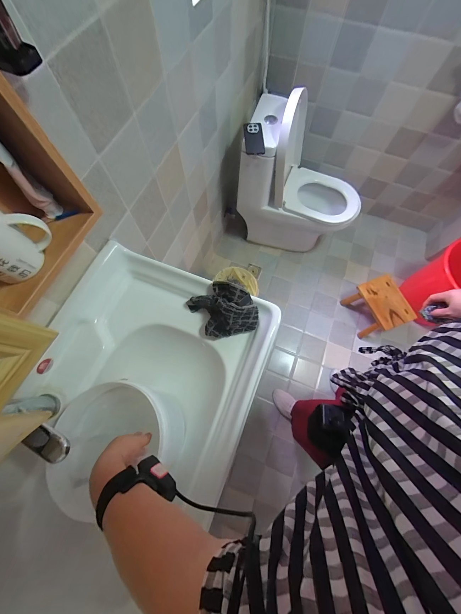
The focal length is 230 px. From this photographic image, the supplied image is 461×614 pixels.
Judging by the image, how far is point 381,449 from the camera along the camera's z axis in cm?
20.6

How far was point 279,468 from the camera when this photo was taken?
1148 millimetres

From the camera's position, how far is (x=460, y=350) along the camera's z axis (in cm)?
25.8

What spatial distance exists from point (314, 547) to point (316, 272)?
1516mm

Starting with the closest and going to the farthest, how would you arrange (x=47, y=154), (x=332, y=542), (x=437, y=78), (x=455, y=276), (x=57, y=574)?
(x=332, y=542)
(x=47, y=154)
(x=57, y=574)
(x=437, y=78)
(x=455, y=276)

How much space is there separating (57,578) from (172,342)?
0.481 meters

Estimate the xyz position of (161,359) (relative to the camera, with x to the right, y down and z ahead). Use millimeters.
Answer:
(-184, 140, 608)

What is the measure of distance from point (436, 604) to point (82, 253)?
65.9 cm

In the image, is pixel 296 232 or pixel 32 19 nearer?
pixel 32 19

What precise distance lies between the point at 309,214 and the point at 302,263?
0.429 metres

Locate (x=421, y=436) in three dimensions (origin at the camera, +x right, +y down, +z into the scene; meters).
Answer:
(0.171, 0.115, 0.204)

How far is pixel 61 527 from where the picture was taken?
455mm

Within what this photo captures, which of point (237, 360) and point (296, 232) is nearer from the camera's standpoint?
point (237, 360)

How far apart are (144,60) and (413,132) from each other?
132.5 centimetres

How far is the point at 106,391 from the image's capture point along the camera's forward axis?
517 mm

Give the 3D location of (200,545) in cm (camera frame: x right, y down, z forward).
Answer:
(-3.0, 24.2, 23.2)

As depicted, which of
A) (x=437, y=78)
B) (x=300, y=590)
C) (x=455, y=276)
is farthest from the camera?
(x=455, y=276)

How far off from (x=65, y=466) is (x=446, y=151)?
197.9 cm

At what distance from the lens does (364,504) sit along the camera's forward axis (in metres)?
0.206

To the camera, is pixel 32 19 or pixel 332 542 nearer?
pixel 332 542

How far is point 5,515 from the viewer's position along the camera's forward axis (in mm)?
437

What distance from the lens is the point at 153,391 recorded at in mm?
583

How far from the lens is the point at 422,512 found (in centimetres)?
15.4
